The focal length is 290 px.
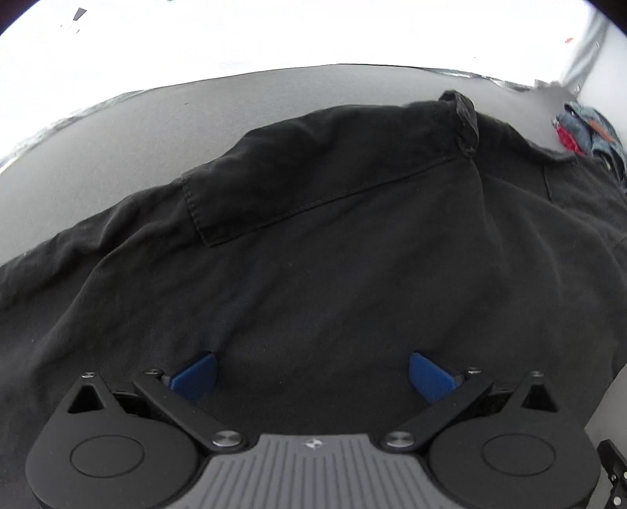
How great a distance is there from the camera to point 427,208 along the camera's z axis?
6.49 inches

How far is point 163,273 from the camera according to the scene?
0.484 feet

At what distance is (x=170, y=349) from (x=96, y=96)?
1.263 feet

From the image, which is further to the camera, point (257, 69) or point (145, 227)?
point (257, 69)

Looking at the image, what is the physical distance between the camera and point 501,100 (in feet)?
1.26

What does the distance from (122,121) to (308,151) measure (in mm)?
284

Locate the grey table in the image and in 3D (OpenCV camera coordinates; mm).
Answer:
[137, 137], at (-189, -157, 244)

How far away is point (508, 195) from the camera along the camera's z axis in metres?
0.19

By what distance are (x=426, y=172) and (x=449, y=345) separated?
0.11 m

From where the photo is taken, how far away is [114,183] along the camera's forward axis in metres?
0.21

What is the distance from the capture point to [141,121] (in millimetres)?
259

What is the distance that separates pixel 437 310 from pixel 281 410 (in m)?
0.10

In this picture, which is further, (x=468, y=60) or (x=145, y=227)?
(x=468, y=60)

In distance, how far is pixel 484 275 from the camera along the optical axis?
15.8 cm

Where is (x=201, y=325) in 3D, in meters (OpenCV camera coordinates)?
(-0.059, 0.022, 0.146)

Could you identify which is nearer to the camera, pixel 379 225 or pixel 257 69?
pixel 379 225

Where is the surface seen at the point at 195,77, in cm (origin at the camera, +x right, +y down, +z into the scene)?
(-15.8, -27.8, 29.8)

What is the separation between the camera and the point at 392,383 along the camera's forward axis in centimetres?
14.2
